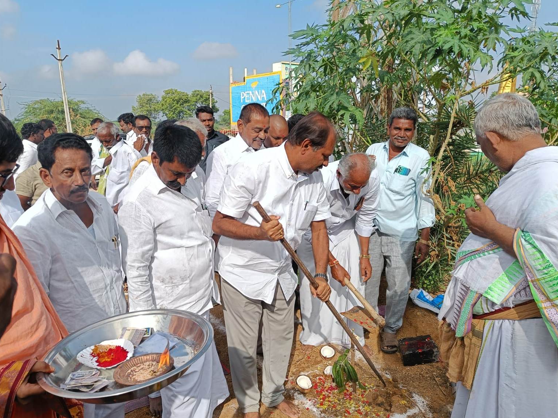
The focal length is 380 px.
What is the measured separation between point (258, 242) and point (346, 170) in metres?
1.04

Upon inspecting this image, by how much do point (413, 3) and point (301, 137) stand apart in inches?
84.2

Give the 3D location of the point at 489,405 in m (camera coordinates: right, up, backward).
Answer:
(1.15, -1.08, -2.07)

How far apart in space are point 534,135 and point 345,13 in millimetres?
3993

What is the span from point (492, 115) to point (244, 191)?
1430mm

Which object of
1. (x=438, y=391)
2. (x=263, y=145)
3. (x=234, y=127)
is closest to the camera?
(x=438, y=391)

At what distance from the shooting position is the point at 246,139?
4016mm

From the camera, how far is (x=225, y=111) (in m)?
59.2

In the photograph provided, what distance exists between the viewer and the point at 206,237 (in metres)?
2.45

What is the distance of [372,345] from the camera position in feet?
12.7

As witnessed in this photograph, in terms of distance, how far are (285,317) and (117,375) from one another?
149cm

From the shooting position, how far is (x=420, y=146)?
4.96 m

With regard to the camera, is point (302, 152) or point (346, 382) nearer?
point (302, 152)

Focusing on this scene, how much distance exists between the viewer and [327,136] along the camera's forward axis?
7.53 ft

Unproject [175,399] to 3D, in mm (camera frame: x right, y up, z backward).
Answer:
(-616, -1135, -2254)

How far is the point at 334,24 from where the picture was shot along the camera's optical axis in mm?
3981

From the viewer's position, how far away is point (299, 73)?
4796mm

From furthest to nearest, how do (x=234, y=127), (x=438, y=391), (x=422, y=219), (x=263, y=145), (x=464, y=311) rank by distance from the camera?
(x=234, y=127) > (x=263, y=145) > (x=422, y=219) > (x=438, y=391) > (x=464, y=311)

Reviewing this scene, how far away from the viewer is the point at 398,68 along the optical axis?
4.27 meters

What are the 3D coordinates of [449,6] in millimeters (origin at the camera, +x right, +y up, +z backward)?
(1590, 1885, -3523)

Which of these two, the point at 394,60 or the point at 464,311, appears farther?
the point at 394,60

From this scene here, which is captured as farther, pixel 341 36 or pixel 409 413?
pixel 341 36

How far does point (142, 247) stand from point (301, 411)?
1814 mm
